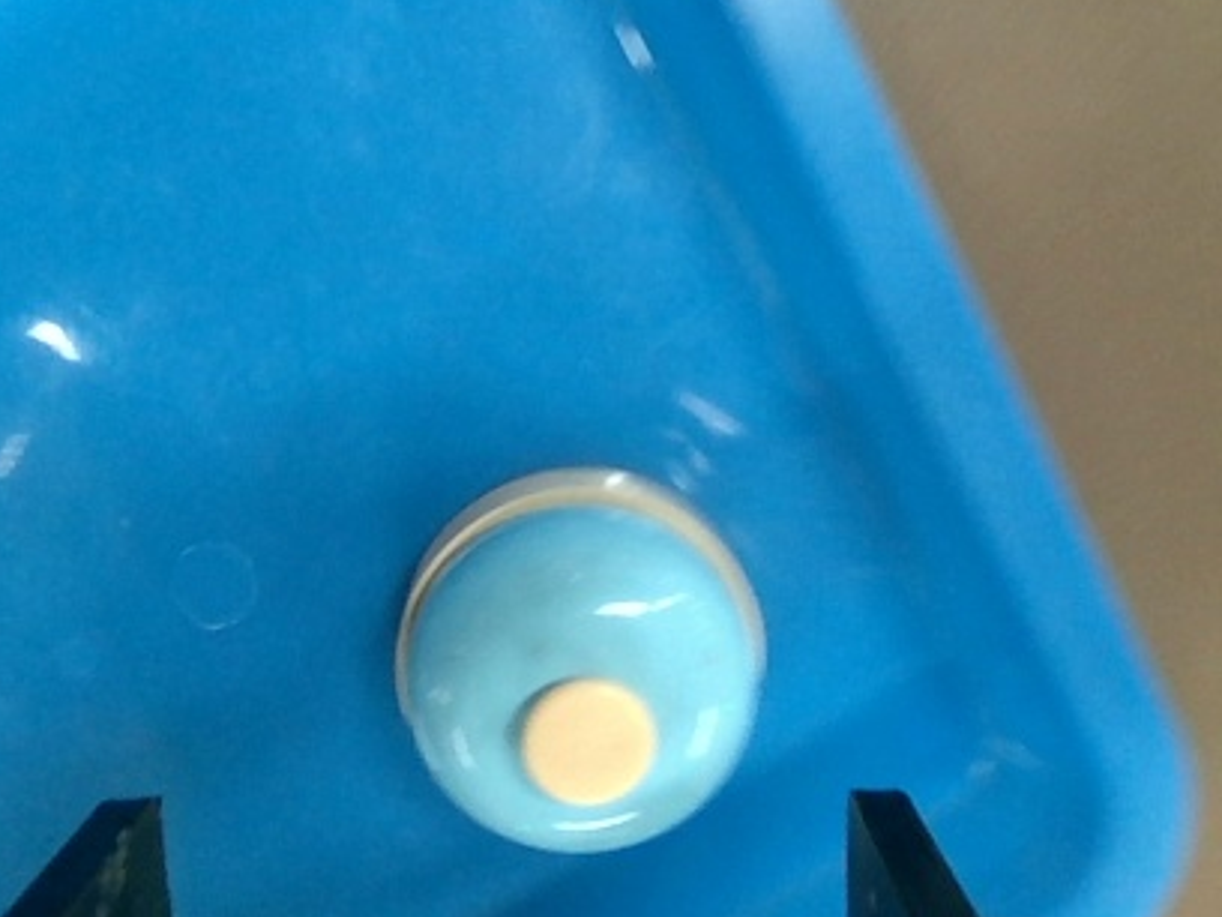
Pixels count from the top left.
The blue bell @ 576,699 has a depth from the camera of 17.6 centimeters.
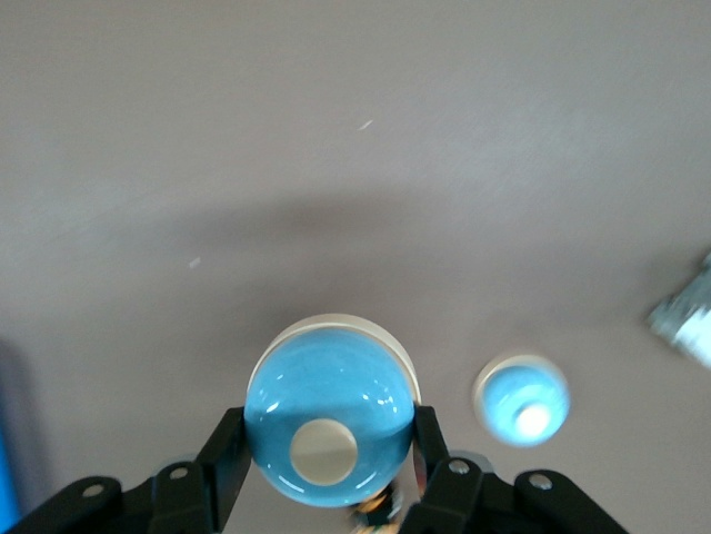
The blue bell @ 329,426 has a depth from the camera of 12.2 centimeters.
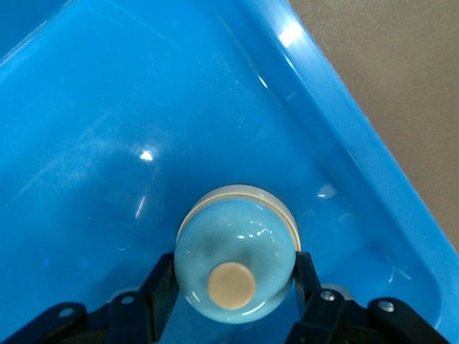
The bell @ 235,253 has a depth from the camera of 13.0 centimeters.
